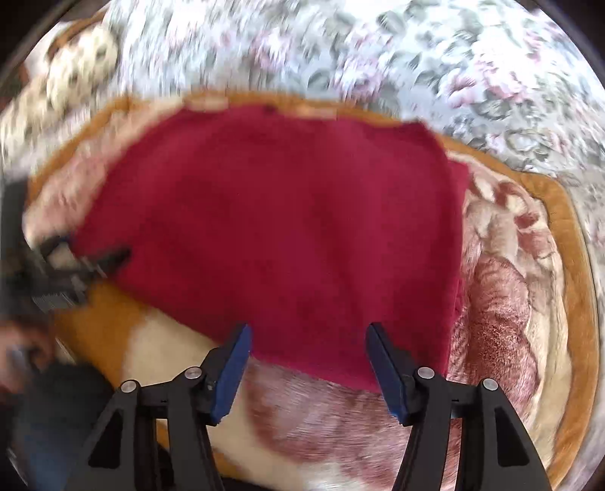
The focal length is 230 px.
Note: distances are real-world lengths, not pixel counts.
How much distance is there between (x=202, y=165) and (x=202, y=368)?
0.578 ft

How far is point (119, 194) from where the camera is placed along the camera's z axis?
0.593ft

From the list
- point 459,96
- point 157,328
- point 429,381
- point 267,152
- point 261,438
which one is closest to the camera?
point 429,381

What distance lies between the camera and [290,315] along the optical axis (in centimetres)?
13.1

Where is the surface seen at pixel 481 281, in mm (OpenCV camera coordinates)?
(141, 11, 147)

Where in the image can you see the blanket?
[529,264]

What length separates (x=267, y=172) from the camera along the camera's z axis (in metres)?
0.170

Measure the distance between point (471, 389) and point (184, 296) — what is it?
16.3 centimetres

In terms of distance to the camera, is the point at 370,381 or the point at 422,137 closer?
the point at 370,381

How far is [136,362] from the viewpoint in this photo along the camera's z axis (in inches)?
4.94

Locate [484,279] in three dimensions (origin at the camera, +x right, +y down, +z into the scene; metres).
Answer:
(0.145, 0.009, 0.147)

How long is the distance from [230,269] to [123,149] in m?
0.323

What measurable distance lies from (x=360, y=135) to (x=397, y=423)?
22.9cm

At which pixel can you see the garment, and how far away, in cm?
(287, 234), 14.9 cm

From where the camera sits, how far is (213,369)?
0.246 feet

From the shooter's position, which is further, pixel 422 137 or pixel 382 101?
pixel 382 101

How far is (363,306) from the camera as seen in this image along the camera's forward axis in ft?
0.420

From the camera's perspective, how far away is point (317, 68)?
256 millimetres

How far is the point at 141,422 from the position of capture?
0.049 metres
